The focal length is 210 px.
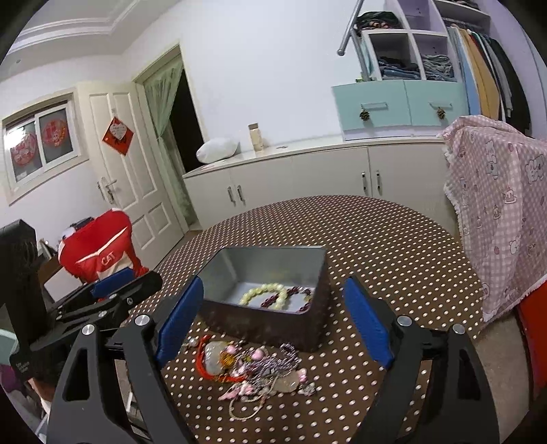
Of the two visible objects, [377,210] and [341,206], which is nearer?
[377,210]

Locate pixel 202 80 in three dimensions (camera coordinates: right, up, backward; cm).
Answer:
(-57.5, 116.9, -137.7)

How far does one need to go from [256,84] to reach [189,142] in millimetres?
1209

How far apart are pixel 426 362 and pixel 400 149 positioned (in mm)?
911

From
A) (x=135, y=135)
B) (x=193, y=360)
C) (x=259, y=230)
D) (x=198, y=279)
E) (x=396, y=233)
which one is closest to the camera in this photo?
(x=198, y=279)

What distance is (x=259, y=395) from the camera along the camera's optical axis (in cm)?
14.3

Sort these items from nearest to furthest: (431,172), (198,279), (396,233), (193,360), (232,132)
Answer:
(198,279) → (193,360) → (396,233) → (431,172) → (232,132)

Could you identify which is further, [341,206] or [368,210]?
[341,206]

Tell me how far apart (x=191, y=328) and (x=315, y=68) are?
1464 millimetres

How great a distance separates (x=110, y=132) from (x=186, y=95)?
86.6cm

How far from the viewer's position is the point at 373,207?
409 mm

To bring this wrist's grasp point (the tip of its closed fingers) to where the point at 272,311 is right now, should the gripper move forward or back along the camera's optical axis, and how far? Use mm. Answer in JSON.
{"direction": "forward", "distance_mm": 30}

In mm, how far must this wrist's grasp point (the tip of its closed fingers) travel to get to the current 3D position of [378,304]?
66

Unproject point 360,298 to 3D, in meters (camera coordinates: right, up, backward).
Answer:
(0.042, -0.036, -0.090)

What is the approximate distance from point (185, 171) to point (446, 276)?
8.760 ft

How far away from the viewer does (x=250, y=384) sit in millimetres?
148

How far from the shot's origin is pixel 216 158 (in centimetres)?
144.1

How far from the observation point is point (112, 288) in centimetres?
17.1

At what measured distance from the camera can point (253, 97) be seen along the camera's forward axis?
52.37 inches

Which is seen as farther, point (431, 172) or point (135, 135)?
point (135, 135)

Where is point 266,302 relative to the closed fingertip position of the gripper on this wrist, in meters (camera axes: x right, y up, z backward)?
(-0.009, -0.061, -0.120)

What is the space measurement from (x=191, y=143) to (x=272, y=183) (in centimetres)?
155.0

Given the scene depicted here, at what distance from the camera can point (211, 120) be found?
153.8cm

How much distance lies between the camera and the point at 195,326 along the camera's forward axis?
0.781 feet

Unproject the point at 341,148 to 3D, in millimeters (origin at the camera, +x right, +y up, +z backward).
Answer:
(312, 340, -889)

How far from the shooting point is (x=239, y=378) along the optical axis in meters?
0.160

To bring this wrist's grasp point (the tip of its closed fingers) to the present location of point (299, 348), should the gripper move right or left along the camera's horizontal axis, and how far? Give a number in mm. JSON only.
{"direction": "right", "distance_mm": 25}
